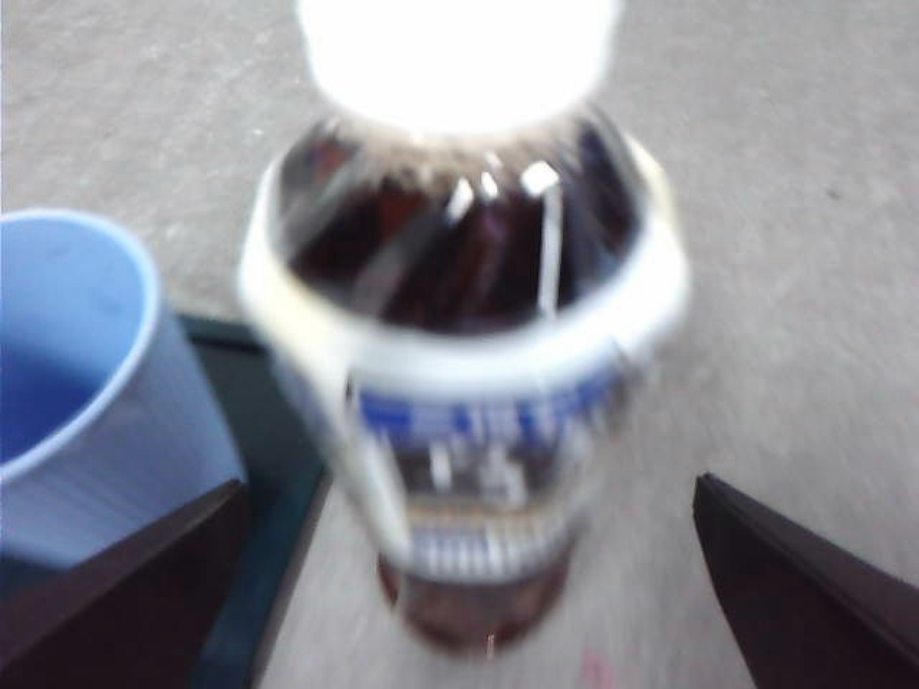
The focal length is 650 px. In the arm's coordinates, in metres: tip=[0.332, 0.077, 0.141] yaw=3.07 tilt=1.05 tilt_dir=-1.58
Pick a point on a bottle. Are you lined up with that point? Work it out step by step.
Bottle: at (464, 276)
Where the gripper would land if lowered vertically: (476, 498)
Gap right in the image ≈ 0.003 m
Gap up in the image ≈ -0.005 m (measured parallel to the ground, though from here the point appears above the landing spot)
Image right, in the arm's axes = (cos(yaw), sin(yaw)) = (cos(3.07), sin(3.07)) = (-0.997, 0.072)
Image up, in the arm's axes = (-sin(yaw), cos(yaw)) = (-0.072, -0.997)
Move = gap right · image right + gap up · image up = 0.003 · (-0.997, 0.072) + (-0.005) · (-0.072, -0.997) = (-0.003, 0.005) m
Goal = tip + move = (0.332, 0.077) + (-0.003, 0.005) = (0.329, 0.082) m
Length of the move = √((-0.003)² + 0.005²) = 0.006 m
Lined up (within 0.02 m)? 0.006 < 0.02, so yes
